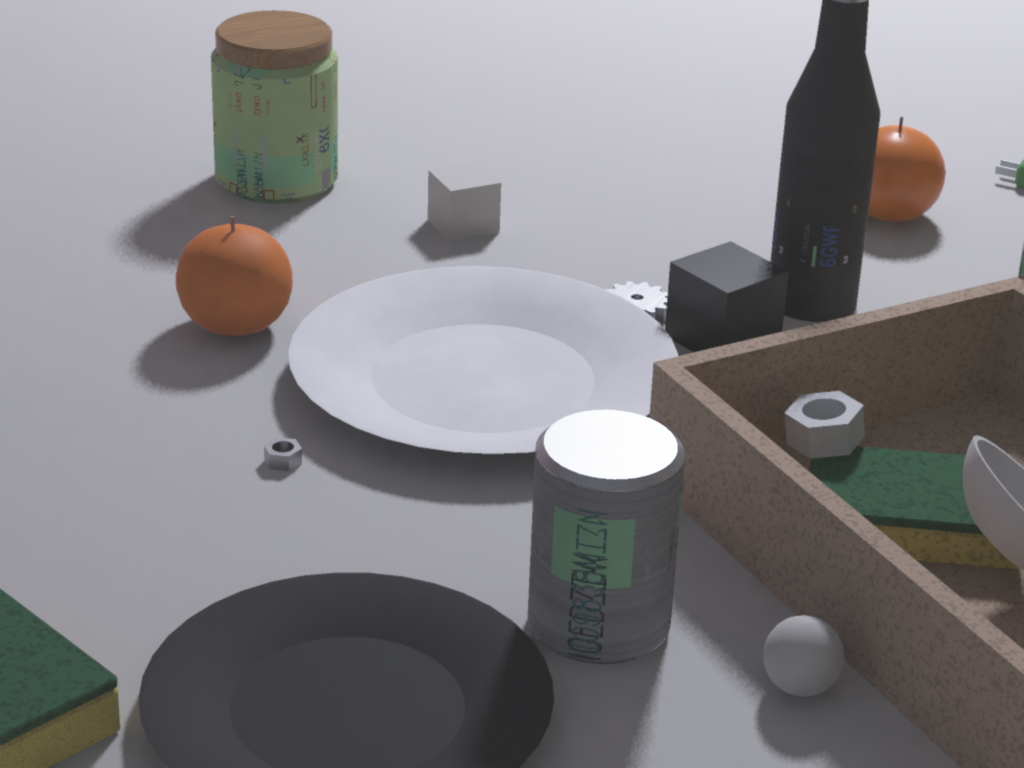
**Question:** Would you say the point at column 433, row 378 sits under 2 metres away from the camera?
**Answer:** yes

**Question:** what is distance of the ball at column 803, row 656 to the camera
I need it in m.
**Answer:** Looks like 1.08 metres.

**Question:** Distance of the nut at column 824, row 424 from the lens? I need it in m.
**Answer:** The nut at column 824, row 424 sits about 1.23 metres away.

